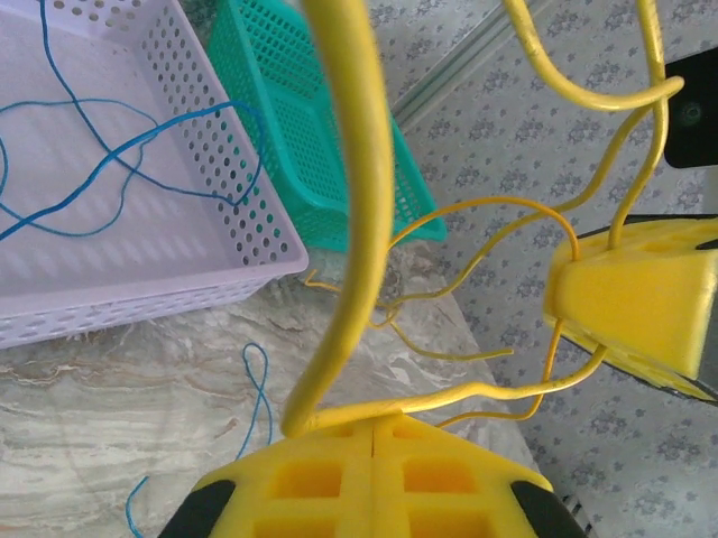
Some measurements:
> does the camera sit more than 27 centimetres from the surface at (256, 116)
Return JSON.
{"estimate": true}
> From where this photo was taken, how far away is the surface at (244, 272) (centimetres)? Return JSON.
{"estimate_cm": 30.6}
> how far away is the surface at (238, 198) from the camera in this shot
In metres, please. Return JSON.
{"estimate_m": 0.398}
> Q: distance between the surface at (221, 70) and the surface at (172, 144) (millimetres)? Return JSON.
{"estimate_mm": 129}
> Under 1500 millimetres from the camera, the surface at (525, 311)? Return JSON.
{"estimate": true}
